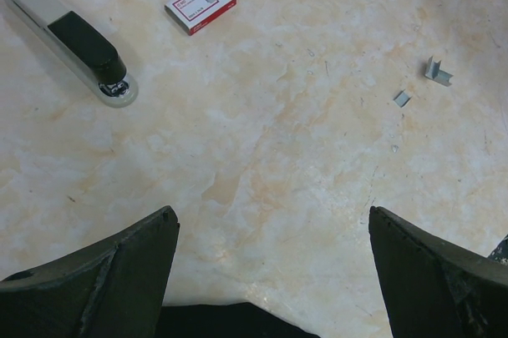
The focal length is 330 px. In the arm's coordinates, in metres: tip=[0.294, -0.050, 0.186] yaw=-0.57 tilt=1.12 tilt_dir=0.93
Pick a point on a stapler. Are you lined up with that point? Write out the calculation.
Stapler: at (84, 50)
Going straight down, the gripper lands at: (247, 237)
Gap right in the image: about -0.140 m
Gap up in the image: about 0.143 m
Image right, in the arm's axes = (cos(yaw), sin(yaw)) = (cos(-0.57), sin(-0.57)) = (0.842, -0.540)
Image up, in the arm's axes = (-sin(yaw), cos(yaw)) = (0.540, 0.842)
Move = gap right * image right + gap up * image up = -0.140 * (0.842, -0.540) + 0.143 * (0.540, 0.842) = (-0.041, 0.196) m
Goal = tip + move = (0.294, -0.050) + (-0.041, 0.196) = (0.253, 0.146) m
Length of the move = sqrt((-0.041)^2 + 0.196^2) = 0.200 m
Lined up (within 0.02 m)? 0.200 >= 0.02, so no
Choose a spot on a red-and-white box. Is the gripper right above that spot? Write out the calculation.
Red-and-white box: at (203, 2)
Going straight down, the gripper lands at: (247, 237)
Gap right in the image: about -0.055 m
Gap up in the image: about 0.243 m
Image right, in the arm's axes = (cos(yaw), sin(yaw)) = (cos(-0.57), sin(-0.57)) = (0.842, -0.540)
Image up, in the arm's axes = (-sin(yaw), cos(yaw)) = (0.540, 0.842)
Move = gap right * image right + gap up * image up = -0.055 * (0.842, -0.540) + 0.243 * (0.540, 0.842) = (0.085, 0.234) m
Goal = tip + move = (0.294, -0.050) + (0.085, 0.234) = (0.379, 0.184) m
Length of the move = sqrt(0.085^2 + 0.234^2) = 0.249 m
Lined up (within 0.02 m)? 0.249 >= 0.02, so no
